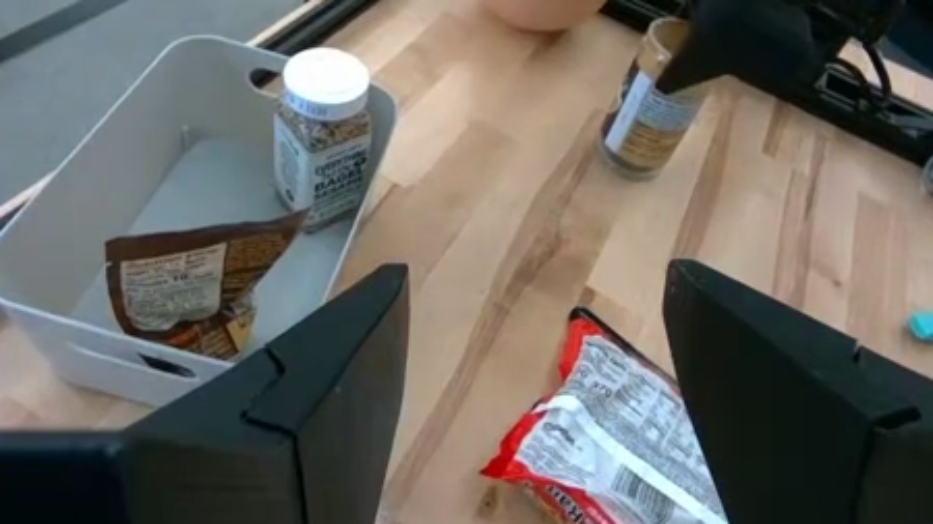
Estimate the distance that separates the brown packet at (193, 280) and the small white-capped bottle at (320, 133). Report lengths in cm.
10.4 centimetres
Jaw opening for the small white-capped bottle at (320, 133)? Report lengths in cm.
5.3 centimetres
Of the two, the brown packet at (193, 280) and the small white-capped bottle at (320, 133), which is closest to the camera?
The brown packet
